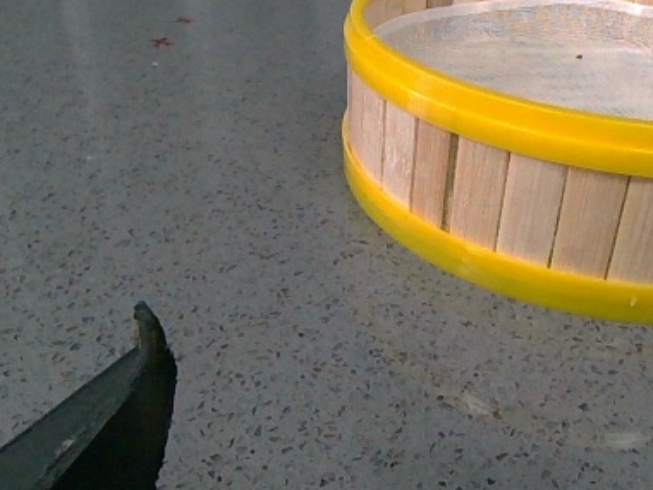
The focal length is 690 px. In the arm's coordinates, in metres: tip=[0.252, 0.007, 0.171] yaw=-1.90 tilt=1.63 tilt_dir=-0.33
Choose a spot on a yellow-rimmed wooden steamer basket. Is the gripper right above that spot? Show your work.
Yellow-rimmed wooden steamer basket: pixel (590, 214)
Spot straight below the gripper: below the picture
Gap right in the picture ≈ 0.050 m
Gap up in the picture ≈ 0.099 m
Picture right, in the arm's axes = (cos(yaw), sin(yaw)) = (cos(-1.90), sin(-1.90)) = (-0.323, -0.946)
Picture up, in the arm's axes = (-sin(yaw), cos(yaw)) = (0.946, -0.323)
Move = gap right × picture right + gap up × picture up = 0.050 × (-0.323, -0.946) + 0.099 × (0.946, -0.323) = (0.078, -0.079) m
New position = tip + move = (0.252, 0.007) + (0.078, -0.079) = (0.330, -0.072) m
Length of the move = √(0.078² + (-0.079)²) = 0.111 m
Lined up (within 0.02 m)? 0.111 ≥ 0.02, so no
